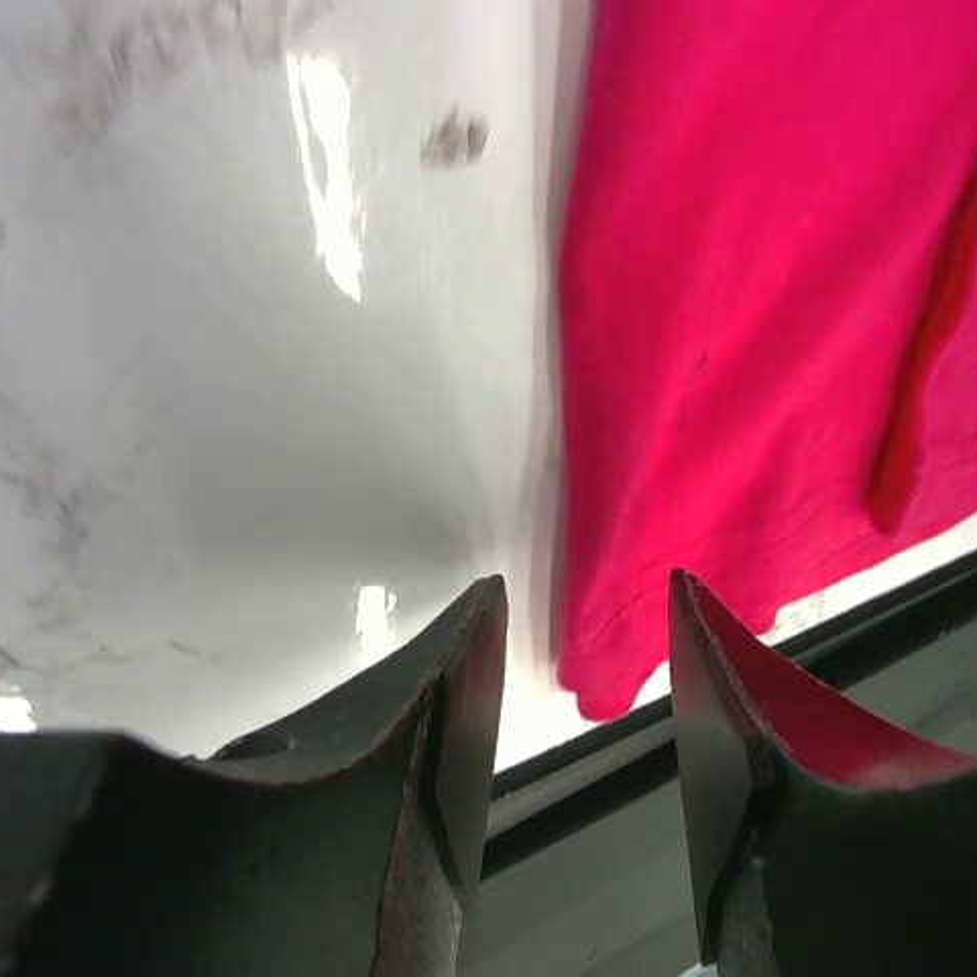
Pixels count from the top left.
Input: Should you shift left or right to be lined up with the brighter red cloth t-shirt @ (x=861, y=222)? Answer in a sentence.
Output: To grasp the brighter red cloth t-shirt, the jaws have to slide right.
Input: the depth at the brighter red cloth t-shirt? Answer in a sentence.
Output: Measured from the camera, the brighter red cloth t-shirt is 169 millimetres away.
